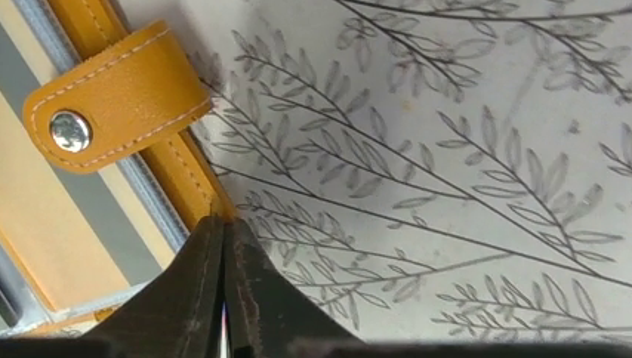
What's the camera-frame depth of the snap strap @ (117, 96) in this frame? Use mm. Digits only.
124

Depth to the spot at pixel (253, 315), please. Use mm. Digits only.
89

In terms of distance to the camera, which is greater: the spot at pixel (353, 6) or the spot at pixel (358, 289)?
spot at pixel (358, 289)

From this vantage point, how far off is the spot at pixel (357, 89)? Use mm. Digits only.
129

